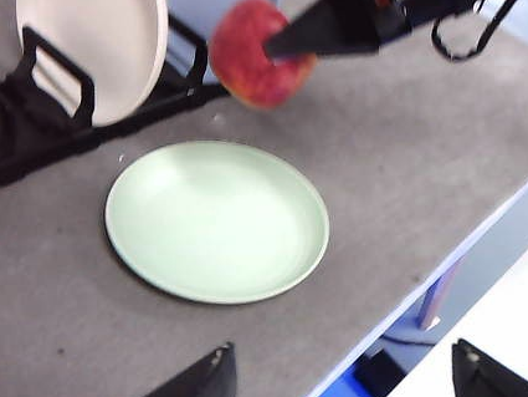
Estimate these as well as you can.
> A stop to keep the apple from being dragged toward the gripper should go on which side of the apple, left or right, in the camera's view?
right
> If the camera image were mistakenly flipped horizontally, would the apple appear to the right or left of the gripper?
right
